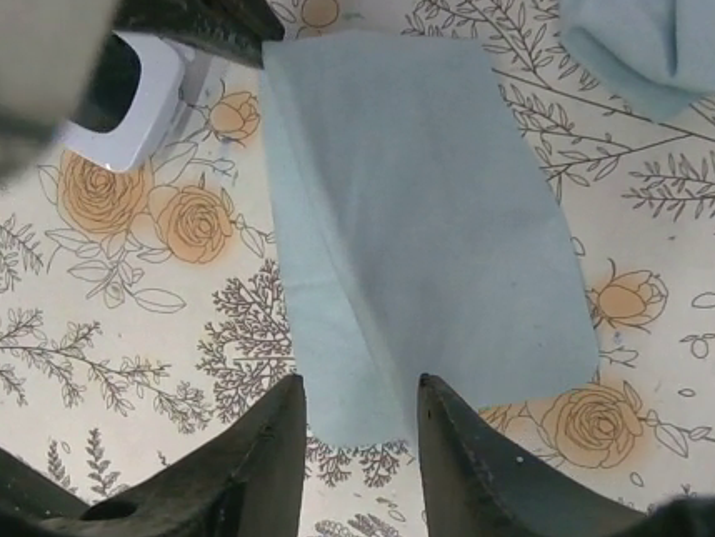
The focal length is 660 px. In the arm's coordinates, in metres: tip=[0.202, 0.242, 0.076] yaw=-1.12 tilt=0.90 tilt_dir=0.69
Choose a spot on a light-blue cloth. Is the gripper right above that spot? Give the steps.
Light-blue cloth: pixel (430, 262)
Spot straight below the gripper: (409, 373)
Offset right in the image ~ 0.007 m
Offset up in the image ~ 0.033 m
Image right, in the arm's axes = (cos(yaw), sin(yaw)) = (cos(-1.12), sin(-1.12)) = (0.436, -0.900)
Image up, in the arm's axes = (-sin(yaw), cos(yaw)) = (0.900, 0.436)
Move = offset right * image right + offset up * image up = 0.007 * (0.436, -0.900) + 0.033 * (0.900, 0.436) = (0.033, 0.008) m
Target = tip + move = (0.202, 0.242) + (0.033, 0.008) = (0.235, 0.250) m
Length of the move = sqrt(0.033**2 + 0.008**2) = 0.034 m
Lined up (within 0.02 m)? 0.034 >= 0.02, so no
